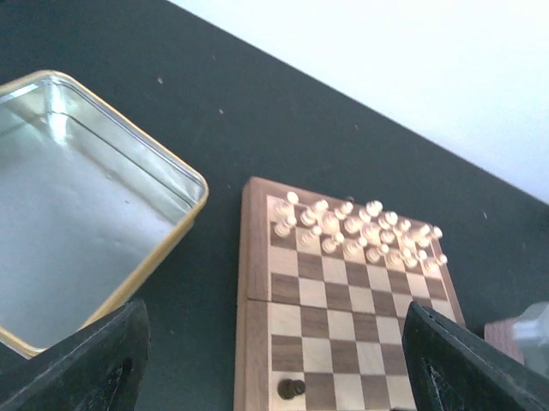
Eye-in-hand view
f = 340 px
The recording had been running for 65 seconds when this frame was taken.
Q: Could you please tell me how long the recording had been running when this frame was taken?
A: The recording had been running for 65 seconds.
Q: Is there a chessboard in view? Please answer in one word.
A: Yes
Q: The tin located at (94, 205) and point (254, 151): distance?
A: 20.4cm
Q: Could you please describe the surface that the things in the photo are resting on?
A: They are resting on a dark, nearly black surface.
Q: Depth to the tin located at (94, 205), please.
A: About 31.0cm.
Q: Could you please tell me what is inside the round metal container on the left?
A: The metal container on the left is not round but rectangular with rounded corners, and the part in view looks empty.
